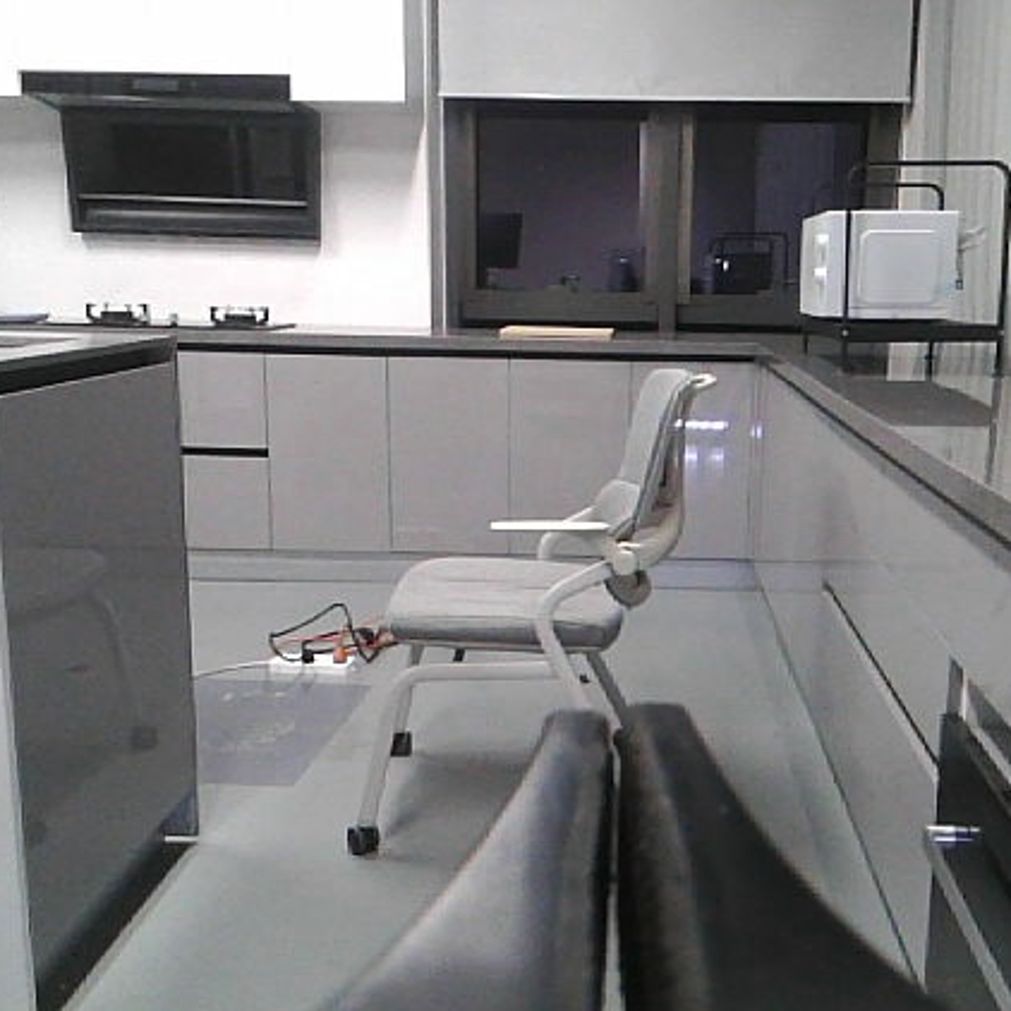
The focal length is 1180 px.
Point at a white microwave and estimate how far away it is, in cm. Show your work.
Location: (897, 271)
Edge pixels: (879, 212), (879, 317)
Span in the image = 317 − 212 = 105 px
Actual span ≈ 23.5 cm
Distance = focal length × actual span / span in the image = 1180 × 23.5 / 105 = 264.1 cm
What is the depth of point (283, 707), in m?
2.827
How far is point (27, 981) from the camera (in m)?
1.570
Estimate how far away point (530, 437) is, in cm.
387.7
